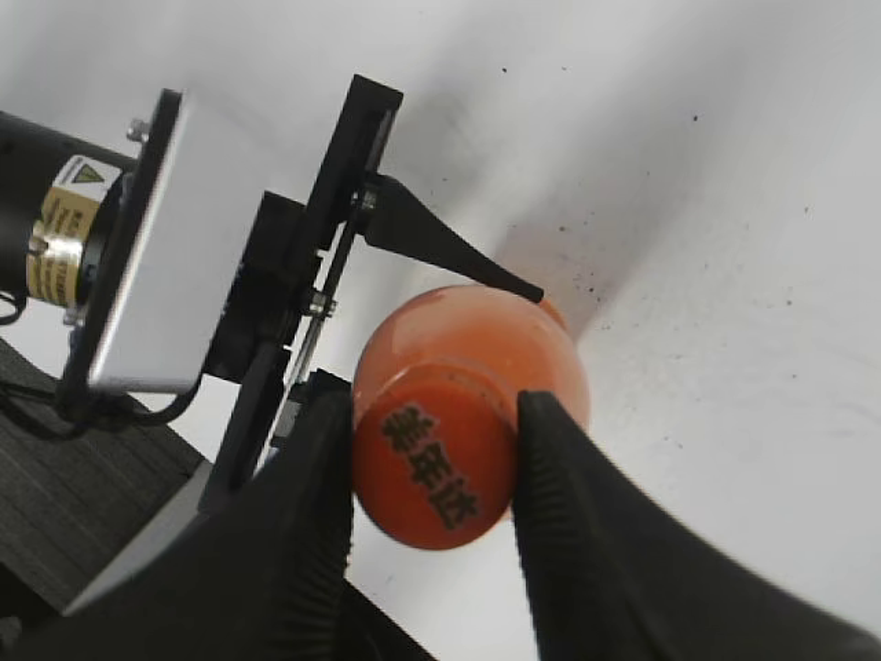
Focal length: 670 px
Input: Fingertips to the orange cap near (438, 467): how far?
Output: Around 0.3 in
